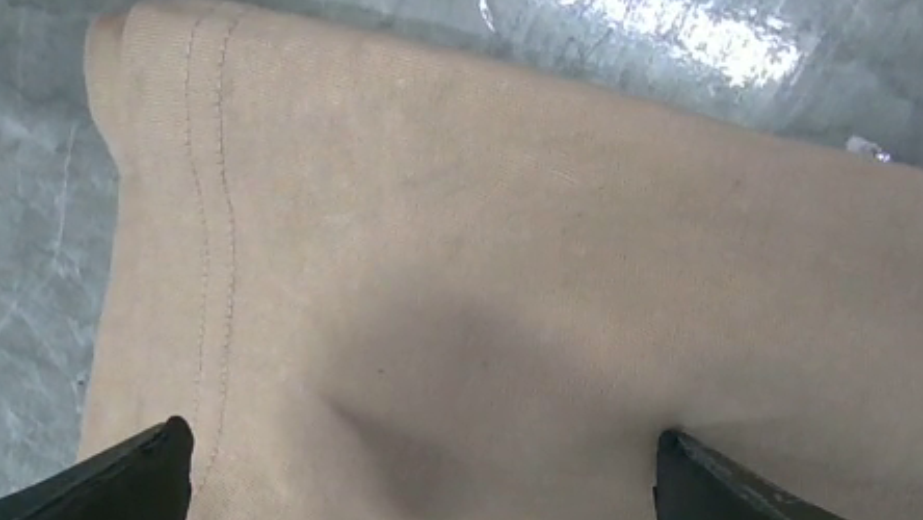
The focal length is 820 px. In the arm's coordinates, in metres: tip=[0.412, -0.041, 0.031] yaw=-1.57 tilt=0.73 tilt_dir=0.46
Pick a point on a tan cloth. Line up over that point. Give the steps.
Tan cloth: at (427, 283)
Going straight down, the gripper lands at: (460, 417)
Offset right in the picture: about -0.007 m
Offset up in the picture: about 0.027 m
Picture right, in the arm's axes = (cos(yaw), sin(yaw)) = (cos(-1.57), sin(-1.57)) = (0.001, -1.000)
Picture up, in the arm's axes = (-sin(yaw), cos(yaw)) = (1.000, 0.001)
Move = offset right * picture right + offset up * picture up = -0.007 * (0.001, -1.000) + 0.027 * (1.000, 0.001) = (0.027, 0.007) m
Target = tip + move = (0.412, -0.041) + (0.027, 0.007) = (0.439, -0.034) m
Length of the move = sqrt(0.027^2 + 0.007^2) = 0.028 m
Lined up before the move (within 0.02 m)? 0.028 >= 0.02, so no
